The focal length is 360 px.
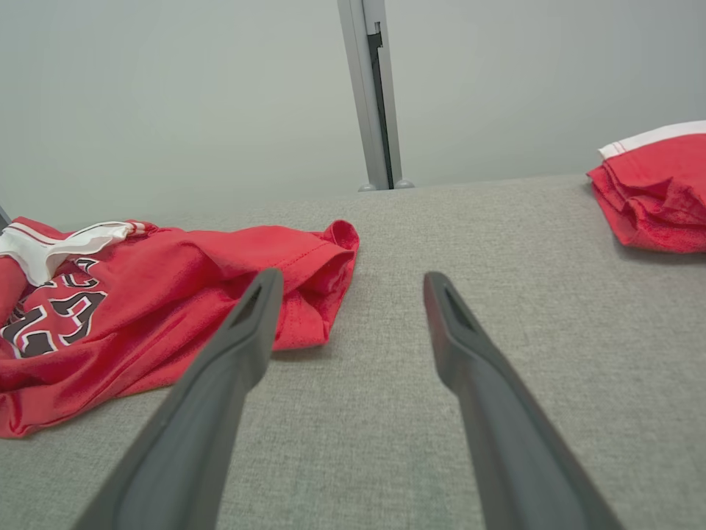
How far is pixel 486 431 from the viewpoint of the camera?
0.214ft

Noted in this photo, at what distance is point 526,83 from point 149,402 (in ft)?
1.97

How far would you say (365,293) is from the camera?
232mm

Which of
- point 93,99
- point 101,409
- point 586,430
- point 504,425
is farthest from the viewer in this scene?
point 93,99

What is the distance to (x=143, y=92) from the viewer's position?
63.7 cm

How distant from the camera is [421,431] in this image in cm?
15.7

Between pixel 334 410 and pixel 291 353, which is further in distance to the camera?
pixel 291 353

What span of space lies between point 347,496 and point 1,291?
27.9 centimetres

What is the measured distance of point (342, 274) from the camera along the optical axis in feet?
0.75

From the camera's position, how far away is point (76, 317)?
243mm

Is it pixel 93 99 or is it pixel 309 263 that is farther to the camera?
pixel 93 99

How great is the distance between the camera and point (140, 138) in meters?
0.69

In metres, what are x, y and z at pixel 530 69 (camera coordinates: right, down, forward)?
(0.257, -0.284, 0.508)

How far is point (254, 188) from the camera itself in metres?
0.72

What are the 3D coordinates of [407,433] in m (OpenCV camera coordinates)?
(0.024, 0.074, 0.157)

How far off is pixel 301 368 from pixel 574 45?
569 millimetres

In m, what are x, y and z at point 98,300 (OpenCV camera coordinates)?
(-0.185, 0.026, 0.258)

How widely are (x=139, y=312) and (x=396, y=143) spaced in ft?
1.69

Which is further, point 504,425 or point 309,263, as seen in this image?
point 309,263

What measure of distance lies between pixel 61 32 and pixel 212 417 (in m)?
0.83

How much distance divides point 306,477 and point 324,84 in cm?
57.0

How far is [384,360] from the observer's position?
0.620 ft

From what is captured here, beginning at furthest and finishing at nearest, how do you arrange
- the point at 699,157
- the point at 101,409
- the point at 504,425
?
the point at 699,157, the point at 101,409, the point at 504,425
